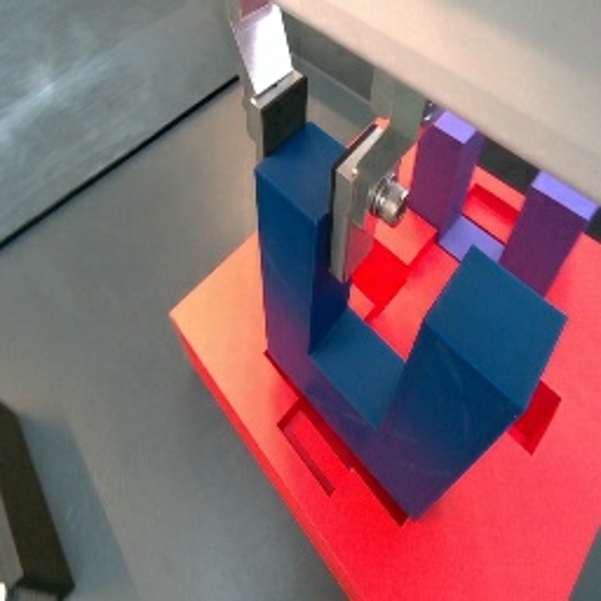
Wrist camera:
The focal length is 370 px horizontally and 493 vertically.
camera to the blue block located at [367, 381] distance pls
a) 2.3 cm
b) 17.7 cm
c) 4.6 cm
d) 9.0 cm
b)

closest to cam between the point at [146, 242] and the point at [423, 181]?
a) the point at [146, 242]
b) the point at [423, 181]
b)

Tell me the distance from the viewpoint to the point at [245, 524].
a) 47.8 cm
b) 11.3 cm
c) 23.2 cm
c)

Tell me: the point at [301, 160] or the point at [80, 224], which is nearer the camera?
a) the point at [301, 160]
b) the point at [80, 224]
a)

Say which is nearer to the lens: the point at [193, 529] or the point at [395, 22].
a) the point at [193, 529]
b) the point at [395, 22]
b)

What's the straight distance from the point at [146, 242] over to the blue block located at [367, 381]?
a) 25.5 cm
b) 36.5 cm
a)

